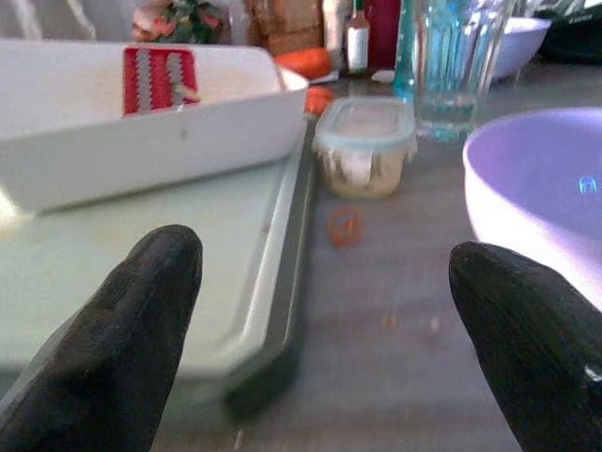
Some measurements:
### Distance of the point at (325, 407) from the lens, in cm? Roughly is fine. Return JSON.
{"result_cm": 14}

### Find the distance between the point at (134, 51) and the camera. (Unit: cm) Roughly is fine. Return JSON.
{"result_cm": 28}

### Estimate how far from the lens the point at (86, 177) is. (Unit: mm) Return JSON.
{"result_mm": 224}

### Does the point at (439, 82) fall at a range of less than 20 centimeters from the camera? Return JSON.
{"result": false}

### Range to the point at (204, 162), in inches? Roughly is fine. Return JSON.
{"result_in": 10}

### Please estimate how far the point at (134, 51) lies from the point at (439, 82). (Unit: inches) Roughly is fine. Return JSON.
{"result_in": 10}

